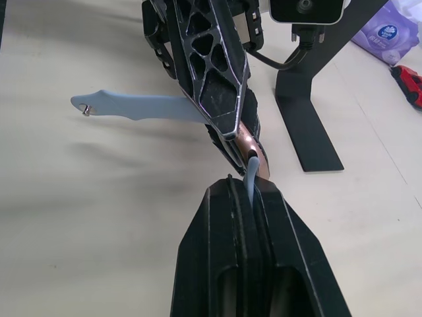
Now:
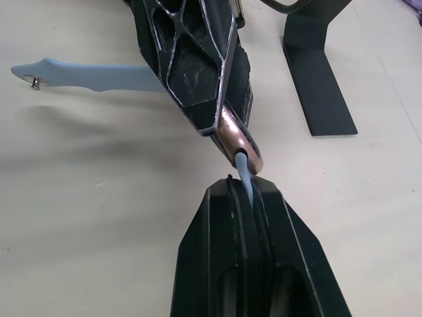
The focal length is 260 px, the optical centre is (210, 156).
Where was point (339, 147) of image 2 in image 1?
[328, 181]
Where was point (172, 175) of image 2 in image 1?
[187, 203]
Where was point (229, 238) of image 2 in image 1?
on the gripper
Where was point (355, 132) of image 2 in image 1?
[342, 168]
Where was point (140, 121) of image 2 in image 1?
[160, 158]
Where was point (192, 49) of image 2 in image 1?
moved
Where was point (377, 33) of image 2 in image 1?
[355, 84]
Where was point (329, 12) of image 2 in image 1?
[312, 70]
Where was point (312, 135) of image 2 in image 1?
[304, 171]
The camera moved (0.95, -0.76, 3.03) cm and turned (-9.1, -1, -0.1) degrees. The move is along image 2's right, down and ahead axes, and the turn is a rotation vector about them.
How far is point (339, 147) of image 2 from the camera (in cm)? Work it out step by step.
Match in image 1: (328, 181)
Lens distortion: small
Without the rotation = (328, 181) rotated by (9.1, 1, 0.1) degrees = (333, 140)
Shift in y = 140 − 147 = -7 px, too small to triangulate
Depth by eye ≈ 22.0 cm
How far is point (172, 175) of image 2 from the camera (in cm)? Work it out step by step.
Match in image 1: (187, 203)
Lens distortion: small
Without the rotation = (187, 203) rotated by (9.1, 1, 0.1) degrees = (192, 161)
Shift in x = 192 − 172 = 20 px
Pixels from centre = 192 − 210 = -18 px
Depth = (focal length × move right − pixels from centre × move ahead) ÷ shift = (260 × 0.95 − (-18) × 3.03) ÷ 20 = (247 − (-54.54)) ÷ 20 = 301.54 ÷ 20 = 15.1 cm
